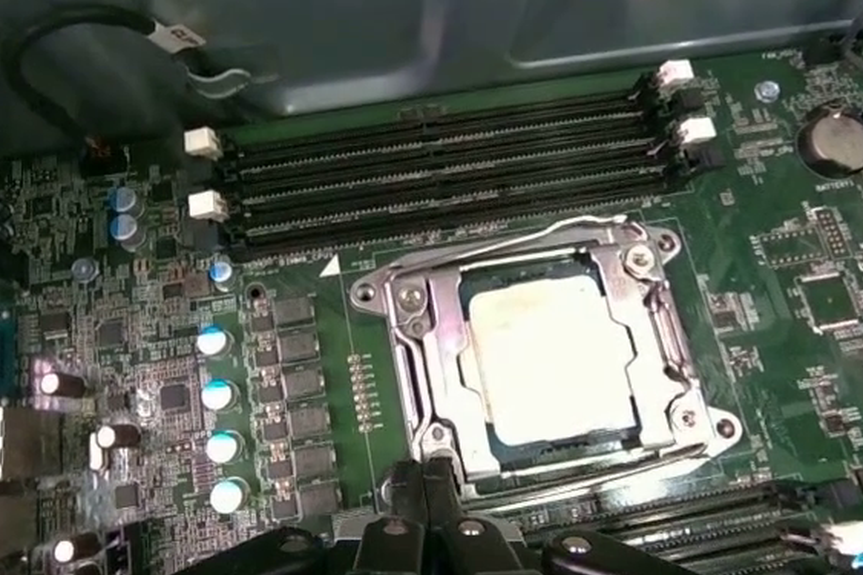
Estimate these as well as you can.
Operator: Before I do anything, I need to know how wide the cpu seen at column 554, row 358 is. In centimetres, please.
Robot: 4.5 cm
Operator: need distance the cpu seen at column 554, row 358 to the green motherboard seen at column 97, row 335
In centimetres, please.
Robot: 13.3 cm
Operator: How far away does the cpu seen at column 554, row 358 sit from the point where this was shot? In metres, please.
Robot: 0.171 m
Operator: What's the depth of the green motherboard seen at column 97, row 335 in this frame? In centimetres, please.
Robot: 17.8 cm
